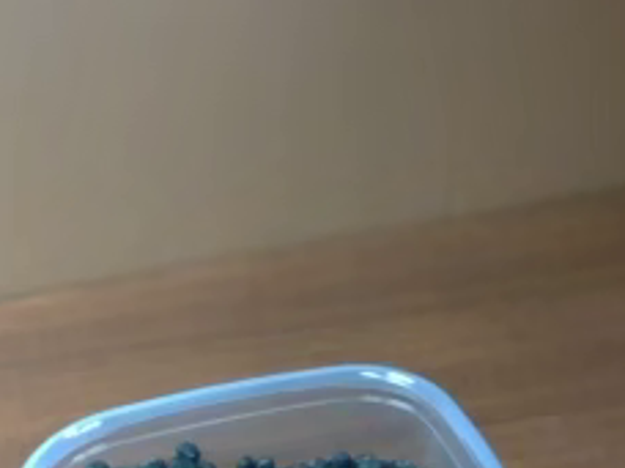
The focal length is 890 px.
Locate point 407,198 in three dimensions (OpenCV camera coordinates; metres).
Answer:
(0.066, -0.025, 0.658)

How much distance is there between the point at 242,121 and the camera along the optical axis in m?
0.606

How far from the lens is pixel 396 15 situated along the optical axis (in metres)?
0.606

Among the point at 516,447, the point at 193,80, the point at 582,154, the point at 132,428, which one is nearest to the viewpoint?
the point at 132,428

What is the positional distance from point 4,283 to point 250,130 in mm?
203

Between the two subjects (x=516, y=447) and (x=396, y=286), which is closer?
(x=516, y=447)

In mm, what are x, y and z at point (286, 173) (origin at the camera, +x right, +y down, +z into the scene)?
(-20, -42, 629)

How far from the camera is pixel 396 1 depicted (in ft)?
1.975

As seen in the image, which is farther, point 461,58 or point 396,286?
point 461,58

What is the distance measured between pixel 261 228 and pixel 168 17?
16.1cm

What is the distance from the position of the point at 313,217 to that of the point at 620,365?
24.9 cm

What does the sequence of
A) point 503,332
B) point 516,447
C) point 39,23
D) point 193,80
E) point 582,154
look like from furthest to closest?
1. point 582,154
2. point 193,80
3. point 39,23
4. point 503,332
5. point 516,447

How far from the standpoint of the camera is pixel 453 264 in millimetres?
598

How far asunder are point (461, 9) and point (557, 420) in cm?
30.1

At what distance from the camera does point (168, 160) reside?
60.3cm

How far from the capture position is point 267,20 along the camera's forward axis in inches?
23.03

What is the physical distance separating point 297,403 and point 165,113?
0.303m

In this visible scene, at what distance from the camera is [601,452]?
40.5 centimetres

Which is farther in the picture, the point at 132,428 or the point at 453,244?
the point at 453,244

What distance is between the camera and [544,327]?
0.512m

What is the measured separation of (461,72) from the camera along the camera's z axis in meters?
0.633

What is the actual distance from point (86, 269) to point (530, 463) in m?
0.345

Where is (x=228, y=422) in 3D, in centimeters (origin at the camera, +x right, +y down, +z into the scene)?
(-3.3, 7.3, 33.7)
